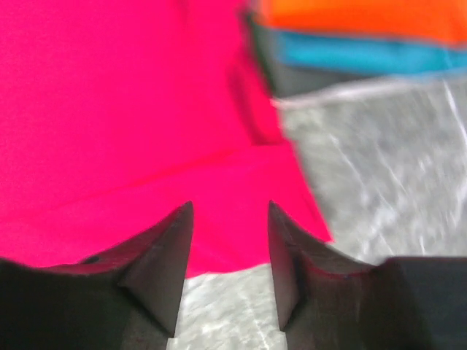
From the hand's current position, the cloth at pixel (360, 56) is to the right.
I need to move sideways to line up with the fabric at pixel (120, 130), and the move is 4.6 in left.
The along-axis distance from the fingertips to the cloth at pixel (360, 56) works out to 4.6 in.
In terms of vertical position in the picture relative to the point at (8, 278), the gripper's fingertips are further up.
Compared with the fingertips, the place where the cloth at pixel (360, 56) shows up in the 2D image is higher.
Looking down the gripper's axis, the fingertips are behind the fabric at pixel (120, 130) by 5.5 in.
